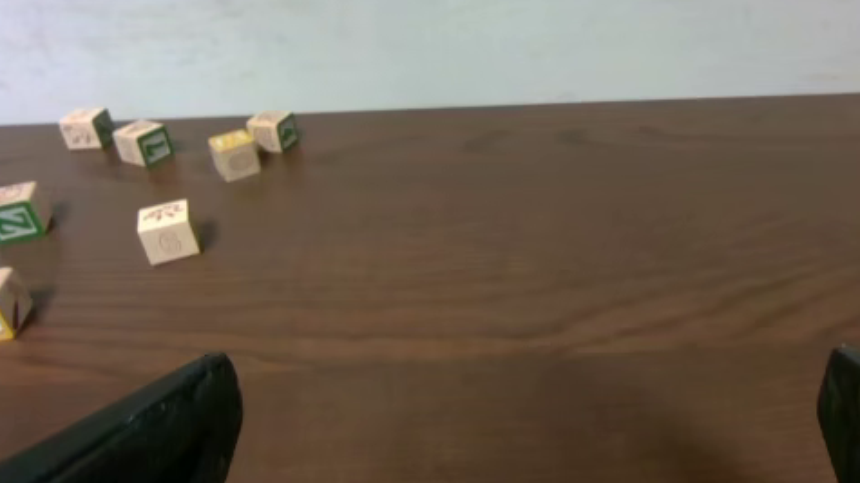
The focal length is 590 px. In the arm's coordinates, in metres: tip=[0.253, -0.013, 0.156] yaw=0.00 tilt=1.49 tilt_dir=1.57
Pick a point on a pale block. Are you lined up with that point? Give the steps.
Pale block: at (167, 236)
Going straight down, the gripper lands: below the image
Offset right in the image ~ -0.235 m
Offset up in the image ~ 0.250 m
Image right, in the arm's axes = (cos(yaw), sin(yaw)) = (cos(0.00), sin(0.00)) = (1.000, 0.000)
Image up, in the arm's axes = (-sin(yaw), cos(yaw)) = (0.000, 1.000)
Move = offset right * image right + offset up * image up = -0.235 * (1.000, 0.000) + 0.250 * (0.000, 1.000) = (-0.235, 0.250) m
New position = tip + move = (0.253, -0.013) + (-0.235, 0.250) = (0.018, 0.237) m
Distance to move = sqrt((-0.235)**2 + 0.250**2) = 0.343 m
Lined up (within 0.02 m)? 0.343 >= 0.02, so no
